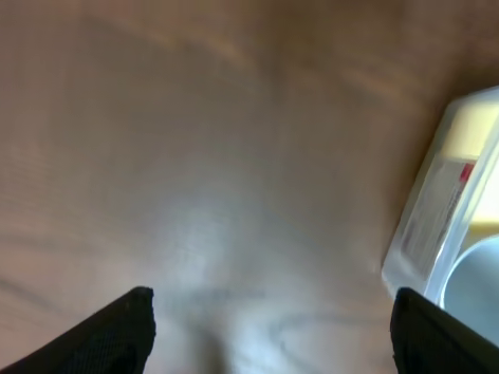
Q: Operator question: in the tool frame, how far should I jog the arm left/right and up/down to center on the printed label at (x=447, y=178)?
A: The in-plane displacement from the gripper axis to the printed label at (x=447, y=178) amounts to 4.7 inches right and 1.0 inches down.
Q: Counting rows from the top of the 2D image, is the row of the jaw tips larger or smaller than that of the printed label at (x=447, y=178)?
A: The row number is larger for the jaw tips.
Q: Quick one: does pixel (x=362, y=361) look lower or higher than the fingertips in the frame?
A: In the frame, pixel (x=362, y=361) appears lower than the fingertips.
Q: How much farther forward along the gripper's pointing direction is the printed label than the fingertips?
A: The printed label: 5.4 inches.
